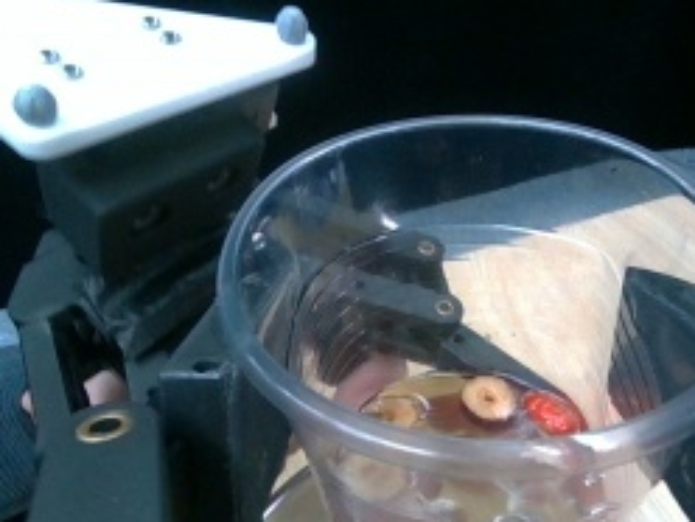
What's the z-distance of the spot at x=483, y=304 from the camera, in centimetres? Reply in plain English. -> Depth: 14.4 centimeters.
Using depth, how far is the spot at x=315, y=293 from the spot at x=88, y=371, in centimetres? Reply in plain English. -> Best guess: 7.6 centimeters.
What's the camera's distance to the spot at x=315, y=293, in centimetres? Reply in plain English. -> The depth is 11.5 centimeters.
